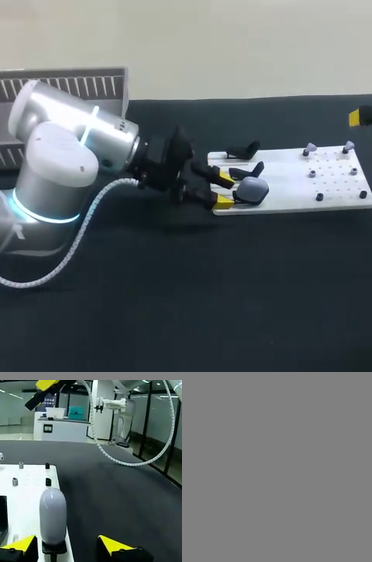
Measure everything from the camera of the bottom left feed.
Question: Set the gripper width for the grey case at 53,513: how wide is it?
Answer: roughly 2.1 centimeters

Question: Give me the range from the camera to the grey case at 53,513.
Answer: roughly 11.1 centimeters

